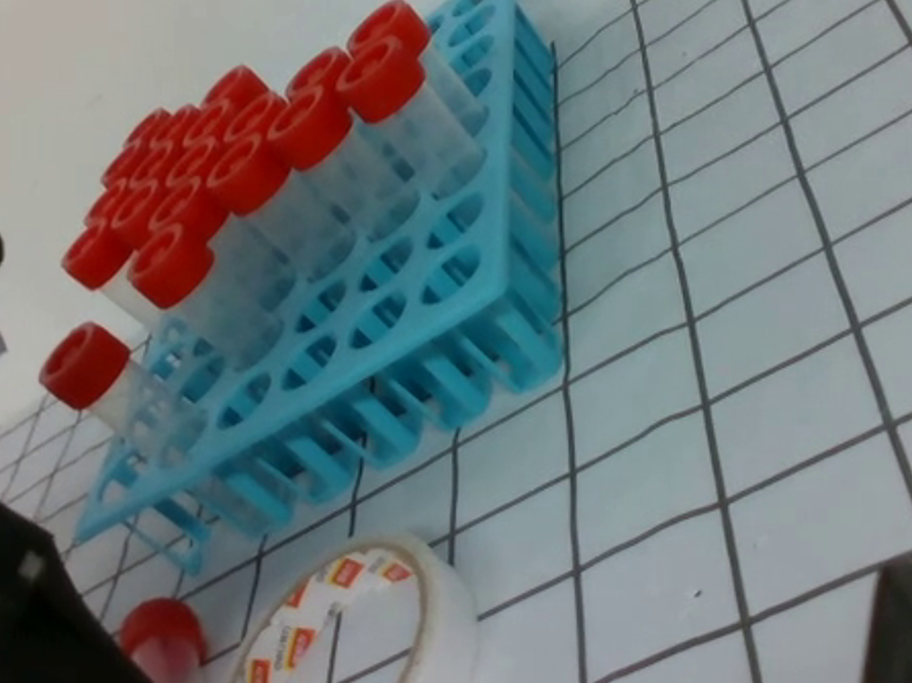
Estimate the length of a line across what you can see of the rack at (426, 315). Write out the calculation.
Real size ≈ 22.5 cm
Edge pixels: (175, 561), (554, 123)
Size in the image = √((554 - 175)² + (561 - 123)²) = 579 px
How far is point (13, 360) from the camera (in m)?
0.70
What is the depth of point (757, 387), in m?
0.34
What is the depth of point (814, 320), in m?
0.34
